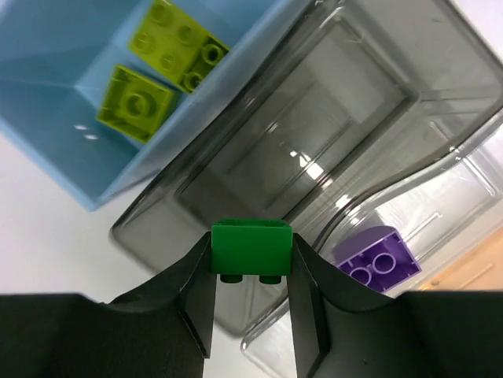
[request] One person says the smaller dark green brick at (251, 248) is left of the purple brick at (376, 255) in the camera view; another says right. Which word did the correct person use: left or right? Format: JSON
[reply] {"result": "left"}
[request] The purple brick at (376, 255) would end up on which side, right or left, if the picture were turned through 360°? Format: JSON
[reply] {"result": "right"}
